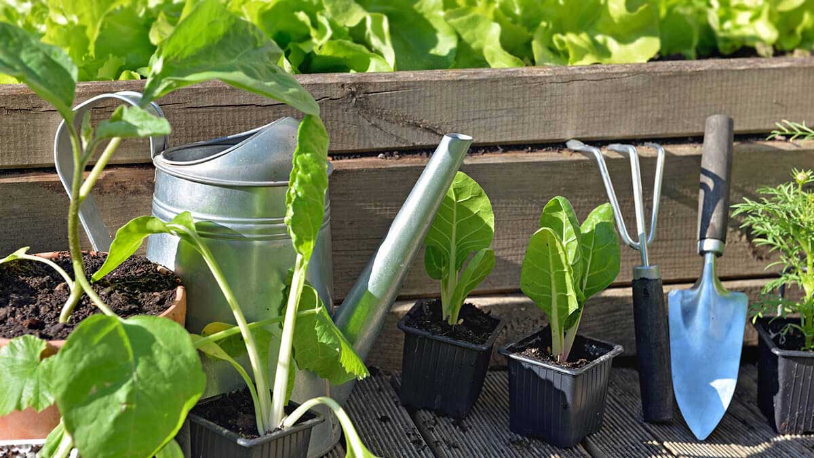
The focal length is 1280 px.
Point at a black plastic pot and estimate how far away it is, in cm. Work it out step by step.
Location: (557, 391)
Endpoints: (509, 410), (620, 352)
Size in pixels = √((620 - 509)² + (410 - 352)²) = 125 px
Physical size ≈ 10.2 cm
Distance from the camera = focal length × physical size / size in pixels = 1280 × 10.2 / 125 = 104.4 cm
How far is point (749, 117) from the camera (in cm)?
119.2
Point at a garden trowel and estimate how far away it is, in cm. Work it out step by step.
Location: (707, 300)
Endpoints: (700, 437), (720, 115)
Size in pixels = √((720 - 700)² + (437 - 115)²) = 323 px
Physical size ≈ 28.4 cm
Distance from the camera = focal length × physical size / size in pixels = 1280 × 28.4 / 323 = 112.5 cm
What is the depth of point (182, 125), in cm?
109.0
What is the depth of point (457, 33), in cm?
121.8
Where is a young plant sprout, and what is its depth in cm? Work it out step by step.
Location: (569, 266)
Endpoints: (551, 355), (567, 199)
Size in pixels = √((567 - 551)² + (355 - 199)²) = 157 px
Physical size ≈ 12.8 cm
Distance from the camera = focal length × physical size / size in pixels = 1280 × 12.8 / 157 = 104.4 cm
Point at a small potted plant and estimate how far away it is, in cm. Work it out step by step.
Location: (557, 348)
Endpoints: (550, 443), (570, 203)
Size in pixels = √((570 - 550)² + (443 - 203)²) = 241 px
Physical size ≈ 19.7 cm
Distance from the camera = focal length × physical size / size in pixels = 1280 × 19.7 / 241 = 104.6 cm
